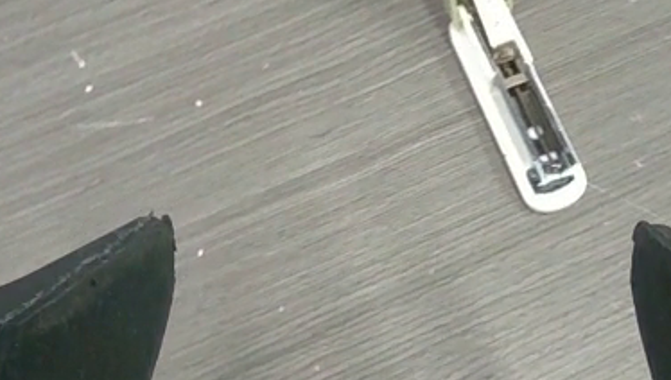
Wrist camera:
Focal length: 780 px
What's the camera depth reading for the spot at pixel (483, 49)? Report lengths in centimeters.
34.8 cm

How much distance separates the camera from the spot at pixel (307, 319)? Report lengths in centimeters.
34.5 cm

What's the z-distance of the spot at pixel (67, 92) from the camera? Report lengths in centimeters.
39.0 cm

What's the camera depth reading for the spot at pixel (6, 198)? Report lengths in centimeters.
37.8 cm

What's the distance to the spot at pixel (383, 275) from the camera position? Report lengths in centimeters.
34.6 cm

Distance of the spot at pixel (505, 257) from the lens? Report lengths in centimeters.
34.1 cm

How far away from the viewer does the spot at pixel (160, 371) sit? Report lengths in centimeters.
34.7 cm

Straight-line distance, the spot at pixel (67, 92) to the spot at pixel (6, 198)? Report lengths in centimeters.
5.7 cm

